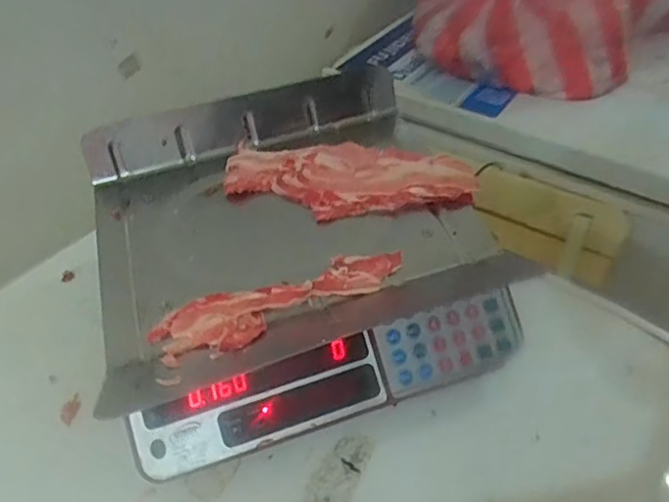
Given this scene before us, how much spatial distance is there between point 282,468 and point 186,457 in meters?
0.08

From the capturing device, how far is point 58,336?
2.009ft

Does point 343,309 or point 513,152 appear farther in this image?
point 513,152

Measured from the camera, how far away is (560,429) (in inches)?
20.49

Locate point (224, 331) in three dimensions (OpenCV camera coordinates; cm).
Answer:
(-8.7, 6.4, 46.2)

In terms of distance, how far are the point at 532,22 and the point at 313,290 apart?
48.1 centimetres

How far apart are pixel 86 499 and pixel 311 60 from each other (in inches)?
33.84

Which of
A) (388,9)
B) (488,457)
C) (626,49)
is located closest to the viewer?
(488,457)

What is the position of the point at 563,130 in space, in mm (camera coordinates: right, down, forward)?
(324, -170, 826)

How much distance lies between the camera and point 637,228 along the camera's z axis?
30.32 inches

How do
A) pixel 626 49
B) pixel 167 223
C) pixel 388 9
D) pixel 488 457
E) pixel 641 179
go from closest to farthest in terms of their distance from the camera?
1. pixel 488 457
2. pixel 167 223
3. pixel 641 179
4. pixel 626 49
5. pixel 388 9

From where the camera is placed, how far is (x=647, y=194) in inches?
30.27

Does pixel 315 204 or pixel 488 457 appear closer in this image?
pixel 488 457

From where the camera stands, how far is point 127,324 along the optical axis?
48.1cm

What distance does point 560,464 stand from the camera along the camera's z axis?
50.8 cm

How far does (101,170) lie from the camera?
61.4 cm

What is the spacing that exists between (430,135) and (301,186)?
38.4 centimetres

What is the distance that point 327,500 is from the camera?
48.0 cm

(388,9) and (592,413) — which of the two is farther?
(388,9)

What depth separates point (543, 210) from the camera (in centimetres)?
83.4

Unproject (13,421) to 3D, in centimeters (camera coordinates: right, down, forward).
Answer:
(-29.9, 15.8, 54.2)

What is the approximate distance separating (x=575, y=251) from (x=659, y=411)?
0.32m

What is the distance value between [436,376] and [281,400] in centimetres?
13.8
